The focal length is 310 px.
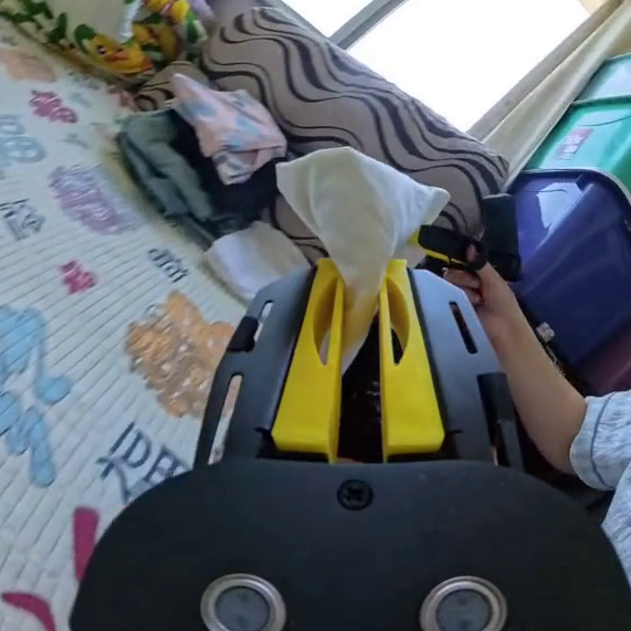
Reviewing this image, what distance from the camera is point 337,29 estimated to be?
120.7 centimetres

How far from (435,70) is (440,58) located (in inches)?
3.30

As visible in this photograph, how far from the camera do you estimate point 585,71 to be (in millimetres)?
716

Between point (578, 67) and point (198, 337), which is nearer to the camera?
point (198, 337)

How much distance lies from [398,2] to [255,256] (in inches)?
64.61

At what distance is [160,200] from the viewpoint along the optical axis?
2.122 ft

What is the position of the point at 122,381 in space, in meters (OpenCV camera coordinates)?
(-0.253, 0.095, 0.371)

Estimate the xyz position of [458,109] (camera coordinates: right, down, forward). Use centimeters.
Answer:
(70.3, -102.1, 121.3)

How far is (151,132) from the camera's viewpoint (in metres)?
0.665

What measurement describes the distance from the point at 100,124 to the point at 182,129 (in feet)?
0.886

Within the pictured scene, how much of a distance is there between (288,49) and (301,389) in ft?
4.067

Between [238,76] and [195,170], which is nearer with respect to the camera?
[195,170]

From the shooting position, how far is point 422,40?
3.745 feet

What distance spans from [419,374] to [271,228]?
96.6 centimetres

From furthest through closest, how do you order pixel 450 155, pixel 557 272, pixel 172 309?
pixel 450 155
pixel 557 272
pixel 172 309

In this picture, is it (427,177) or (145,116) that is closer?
(145,116)

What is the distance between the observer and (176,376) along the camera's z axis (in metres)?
0.447

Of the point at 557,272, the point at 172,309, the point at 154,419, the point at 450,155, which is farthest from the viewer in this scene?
the point at 450,155

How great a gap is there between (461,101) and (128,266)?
1.610m

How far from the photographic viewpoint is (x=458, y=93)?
118.6cm

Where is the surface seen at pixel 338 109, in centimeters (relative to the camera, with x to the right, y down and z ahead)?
(5.9, -68.5, 89.0)

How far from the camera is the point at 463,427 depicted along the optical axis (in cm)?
6.5

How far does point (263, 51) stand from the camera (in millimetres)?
857
